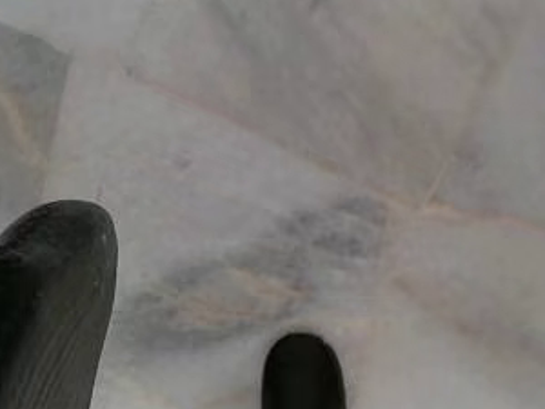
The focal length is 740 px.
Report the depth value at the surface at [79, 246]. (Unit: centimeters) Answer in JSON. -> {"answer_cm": 8.4}
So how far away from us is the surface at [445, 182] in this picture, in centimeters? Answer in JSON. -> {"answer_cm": 66.5}
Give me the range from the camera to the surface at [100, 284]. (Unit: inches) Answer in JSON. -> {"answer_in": 3.8}
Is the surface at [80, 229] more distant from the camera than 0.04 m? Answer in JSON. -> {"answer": true}
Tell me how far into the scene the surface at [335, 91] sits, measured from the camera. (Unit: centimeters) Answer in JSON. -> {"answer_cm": 68.0}
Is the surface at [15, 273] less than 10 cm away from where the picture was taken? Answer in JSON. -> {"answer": true}
